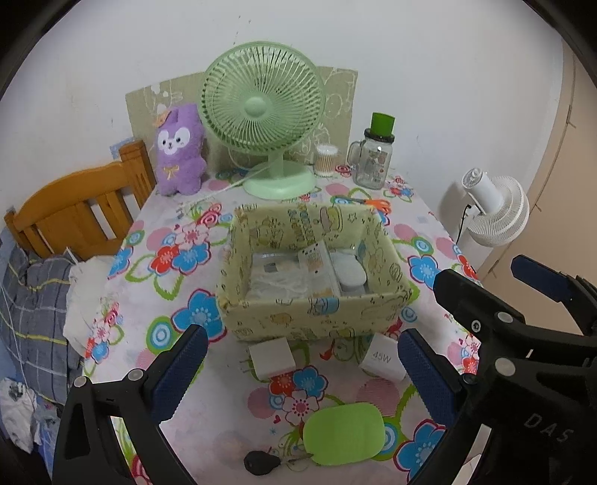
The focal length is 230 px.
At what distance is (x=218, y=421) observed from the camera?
0.20 meters

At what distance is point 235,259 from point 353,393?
21.0 centimetres

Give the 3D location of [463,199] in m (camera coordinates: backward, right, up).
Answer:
(-0.776, 0.691, 0.263)

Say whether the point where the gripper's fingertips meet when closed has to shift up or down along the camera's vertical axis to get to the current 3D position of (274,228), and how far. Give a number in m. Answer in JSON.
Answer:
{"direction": "up", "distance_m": 0.080}

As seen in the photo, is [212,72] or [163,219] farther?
[163,219]

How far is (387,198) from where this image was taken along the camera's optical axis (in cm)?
50.8

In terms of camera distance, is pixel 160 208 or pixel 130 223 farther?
pixel 130 223

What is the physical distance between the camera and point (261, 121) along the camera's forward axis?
12.33 inches

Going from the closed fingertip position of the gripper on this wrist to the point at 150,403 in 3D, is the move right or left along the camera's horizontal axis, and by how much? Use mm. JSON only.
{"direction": "left", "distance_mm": 51}

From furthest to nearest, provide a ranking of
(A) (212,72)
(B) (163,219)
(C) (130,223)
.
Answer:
(C) (130,223)
(B) (163,219)
(A) (212,72)

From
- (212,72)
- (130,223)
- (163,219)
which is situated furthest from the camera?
(130,223)

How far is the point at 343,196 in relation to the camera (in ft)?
1.63

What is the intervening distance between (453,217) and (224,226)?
94.2 centimetres

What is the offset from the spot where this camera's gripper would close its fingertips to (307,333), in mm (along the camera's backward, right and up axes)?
(-121, 7, -47)

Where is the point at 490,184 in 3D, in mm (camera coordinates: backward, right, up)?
(-520, 612, 247)

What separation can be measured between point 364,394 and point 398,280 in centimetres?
14.0

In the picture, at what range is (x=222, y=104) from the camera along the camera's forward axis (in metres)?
0.29

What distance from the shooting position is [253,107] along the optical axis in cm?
28.9

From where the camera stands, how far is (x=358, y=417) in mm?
207

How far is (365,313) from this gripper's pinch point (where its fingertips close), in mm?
113

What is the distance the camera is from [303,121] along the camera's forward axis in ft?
1.08

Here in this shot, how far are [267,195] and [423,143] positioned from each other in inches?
20.74

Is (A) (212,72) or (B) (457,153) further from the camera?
(B) (457,153)

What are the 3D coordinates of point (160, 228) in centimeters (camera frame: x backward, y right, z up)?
(-40.9, -29.2, 6.7)

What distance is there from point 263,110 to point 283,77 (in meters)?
0.06

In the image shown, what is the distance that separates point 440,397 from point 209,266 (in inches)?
14.00

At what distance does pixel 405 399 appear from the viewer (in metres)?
0.22
